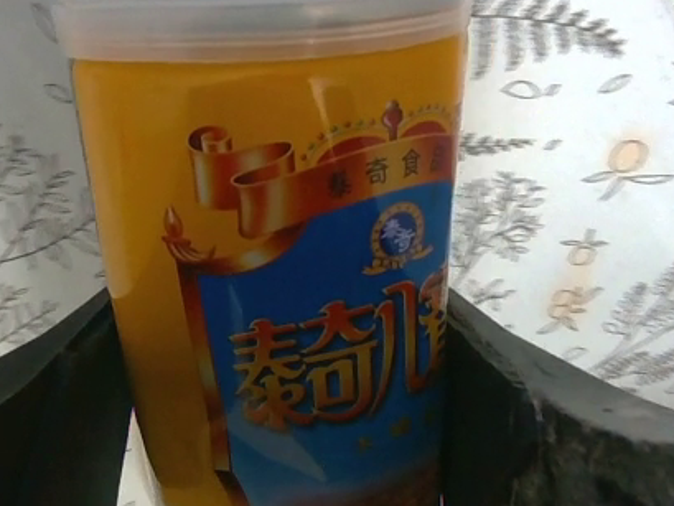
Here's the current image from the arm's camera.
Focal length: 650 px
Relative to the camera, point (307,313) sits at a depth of 0.09 metres.
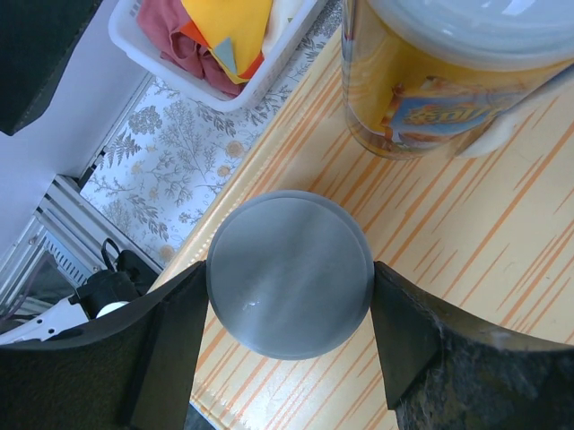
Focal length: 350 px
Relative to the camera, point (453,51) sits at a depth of 0.07 metres.
